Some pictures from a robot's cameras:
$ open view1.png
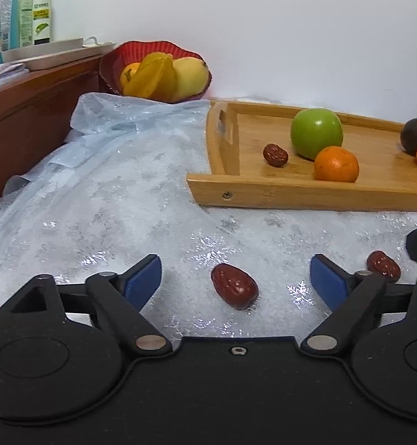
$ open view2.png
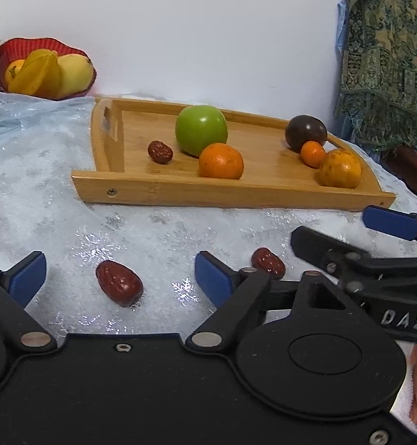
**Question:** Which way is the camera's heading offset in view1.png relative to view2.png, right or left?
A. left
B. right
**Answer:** A

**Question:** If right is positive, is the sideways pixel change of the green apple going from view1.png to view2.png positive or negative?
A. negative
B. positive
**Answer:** A

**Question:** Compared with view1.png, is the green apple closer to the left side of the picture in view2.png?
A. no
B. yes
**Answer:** B

